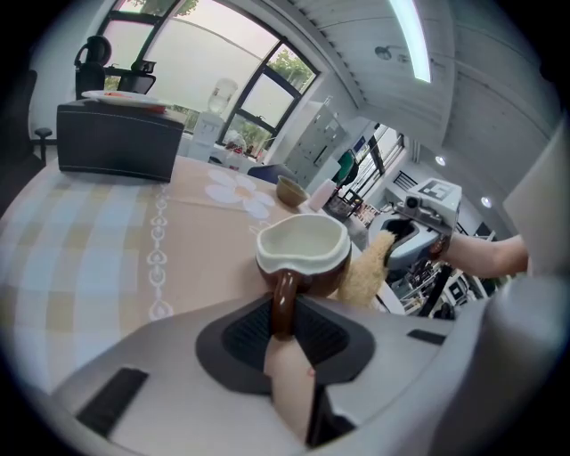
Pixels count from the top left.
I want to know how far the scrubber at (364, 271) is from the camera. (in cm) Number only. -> 12.3
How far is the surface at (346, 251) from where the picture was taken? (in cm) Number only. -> 11.7
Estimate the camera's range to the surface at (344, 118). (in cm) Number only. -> 221.8
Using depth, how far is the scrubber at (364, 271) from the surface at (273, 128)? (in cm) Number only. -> 282.1
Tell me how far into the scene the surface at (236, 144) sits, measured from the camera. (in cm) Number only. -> 196.2
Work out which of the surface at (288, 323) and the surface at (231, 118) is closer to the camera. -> surface at (288, 323)
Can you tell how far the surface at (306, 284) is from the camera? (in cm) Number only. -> 10.8
